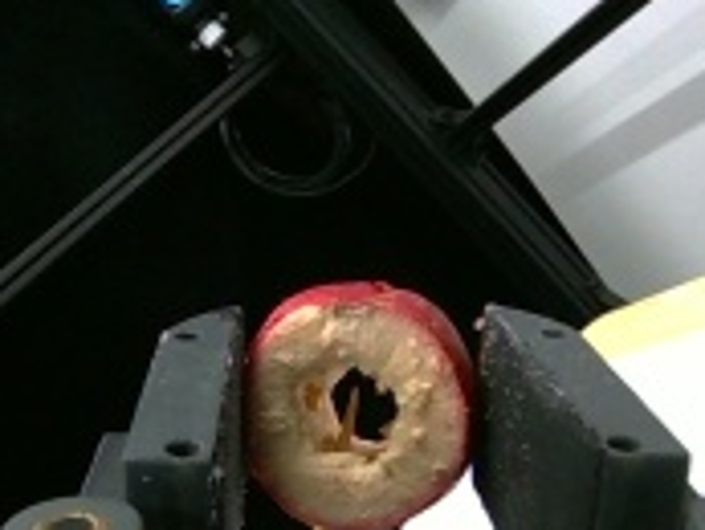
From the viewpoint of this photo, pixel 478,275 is 1.7 m away.
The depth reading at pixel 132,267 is 1.4 m.
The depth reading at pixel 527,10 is 1.6 m.
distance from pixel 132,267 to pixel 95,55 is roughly 0.4 m
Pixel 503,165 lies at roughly 1.7 m from the camera.
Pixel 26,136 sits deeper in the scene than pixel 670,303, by 0.8 m.
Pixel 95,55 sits 1.5 m from the camera.
